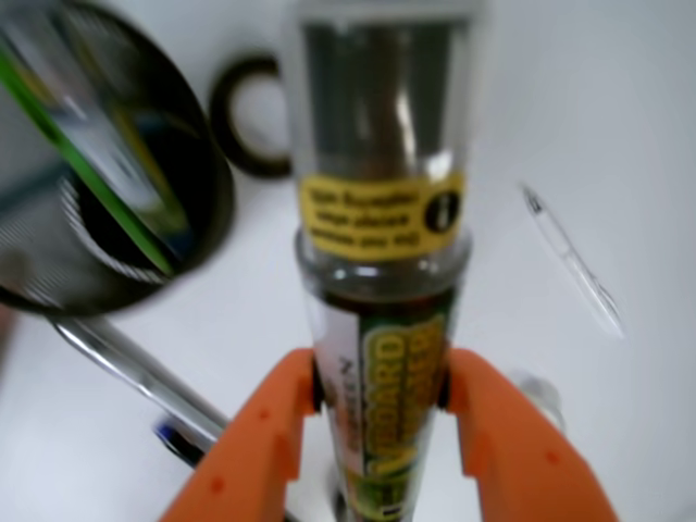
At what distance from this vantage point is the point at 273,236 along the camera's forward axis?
23.0cm

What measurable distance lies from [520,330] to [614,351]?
91 mm

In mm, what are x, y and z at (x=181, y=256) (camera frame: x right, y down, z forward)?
(-93, -6, 193)

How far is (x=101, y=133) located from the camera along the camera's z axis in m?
0.12

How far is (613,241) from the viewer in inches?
11.52

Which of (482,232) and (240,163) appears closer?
(240,163)

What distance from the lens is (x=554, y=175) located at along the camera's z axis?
274 millimetres

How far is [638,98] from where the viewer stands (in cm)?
28.4

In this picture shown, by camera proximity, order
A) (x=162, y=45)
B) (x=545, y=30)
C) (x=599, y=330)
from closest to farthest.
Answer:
(x=162, y=45) < (x=545, y=30) < (x=599, y=330)

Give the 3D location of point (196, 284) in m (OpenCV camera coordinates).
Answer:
(-0.098, 0.010, 0.222)

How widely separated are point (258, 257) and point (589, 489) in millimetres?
201

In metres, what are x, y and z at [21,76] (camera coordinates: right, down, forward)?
(-0.097, -0.055, 0.104)

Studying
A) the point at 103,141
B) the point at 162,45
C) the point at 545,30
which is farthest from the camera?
the point at 545,30

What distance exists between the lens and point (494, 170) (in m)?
0.26

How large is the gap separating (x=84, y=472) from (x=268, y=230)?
0.18 meters

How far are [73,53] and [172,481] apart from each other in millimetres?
231

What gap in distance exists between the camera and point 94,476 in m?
0.22

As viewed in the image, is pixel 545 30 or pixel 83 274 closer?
pixel 83 274

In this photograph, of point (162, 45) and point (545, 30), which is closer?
point (162, 45)

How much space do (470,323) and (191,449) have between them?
7.81 inches

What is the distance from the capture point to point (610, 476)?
1.010 ft

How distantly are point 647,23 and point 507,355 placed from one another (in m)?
0.28

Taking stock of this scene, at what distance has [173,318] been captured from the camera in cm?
22.1
